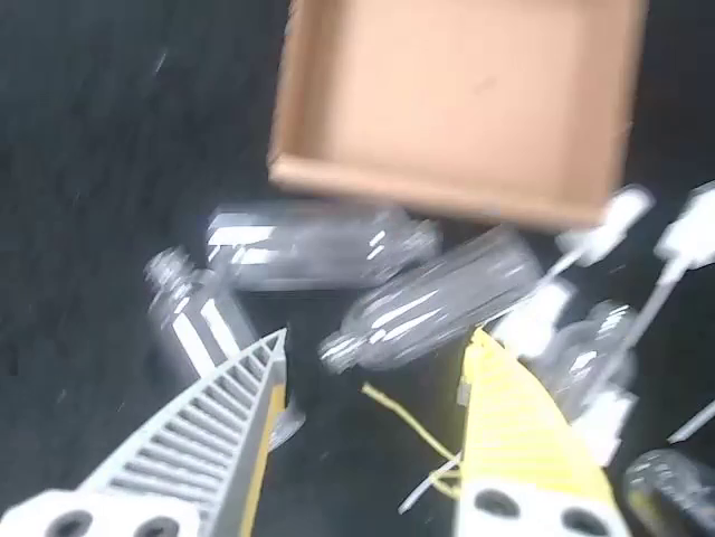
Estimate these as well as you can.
Where along the depth axis is pixel <628, 137>, counting from the camera? A rough figure will do. Reply in plain English.
Answer: Looking through the camera, pixel <628, 137> is about 286 millimeters away.
Find out if pixel <264, 54> is farther than 200 millimeters from the camera
Answer yes or no.
Answer: yes
Which is farther from the spot the photo was taken from, pixel <698, 432> or pixel <287, 172>? Reply in plain English.
Answer: Ranking pixel <698, 432> and pixel <287, 172> by depth, the farther comes out as pixel <698, 432>.
Work out how far pixel <468, 141> is from the camera's viewpoint. A rough figure will do. Reply in plain English.
Answer: The camera is separated from pixel <468, 141> by 287 millimeters.
How far from pixel <628, 137> is pixel <264, 54>? A rough figure will do. Reply in plain English.
Answer: The actual distance between pixel <264, 54> and pixel <628, 137> is close to 211 millimeters.
I'd like the distance from the camera to pixel <322, 215>. A rough figure will do. Reply in plain English.
Answer: The scene depth at pixel <322, 215> is 275 millimeters.
Next, the distance between pixel <698, 432> and pixel <250, 120>. A rough figure will do. Reply in plain English.
Answer: Measured point to point, pixel <698, 432> and pixel <250, 120> are 305 millimeters apart.
If I'm looking through this camera, how far away is pixel <250, 120>? A rough figure will do. Reply in plain English.
Answer: Judging by eye, pixel <250, 120> is 289 millimeters from the camera.
